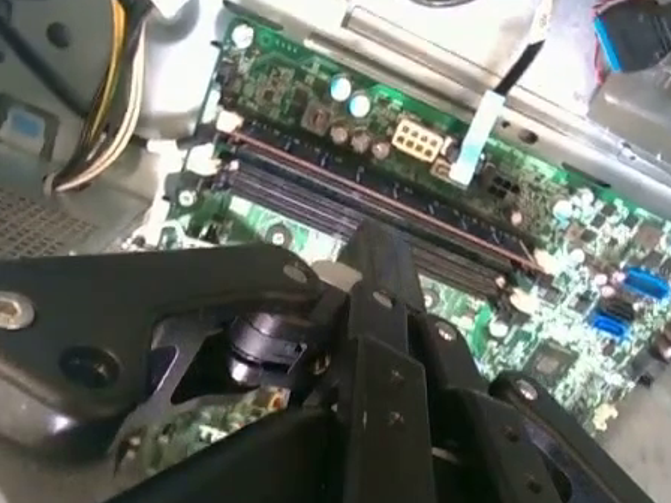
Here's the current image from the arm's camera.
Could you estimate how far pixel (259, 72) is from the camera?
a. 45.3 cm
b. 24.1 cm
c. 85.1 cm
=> b
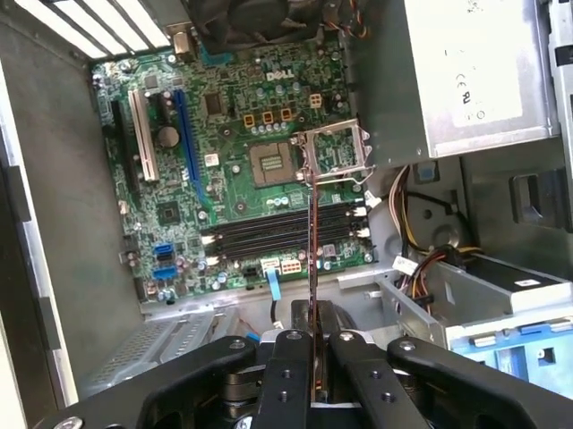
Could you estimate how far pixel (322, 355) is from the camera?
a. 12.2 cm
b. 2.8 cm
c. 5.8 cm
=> a
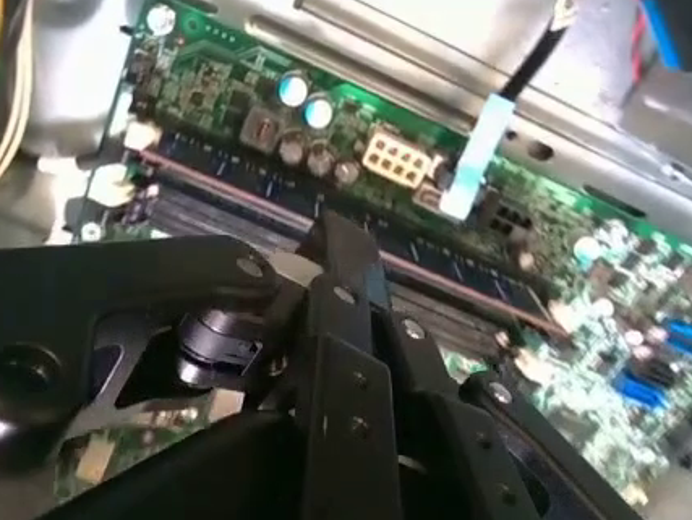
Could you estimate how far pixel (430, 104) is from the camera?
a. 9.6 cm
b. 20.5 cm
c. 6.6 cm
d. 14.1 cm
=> b
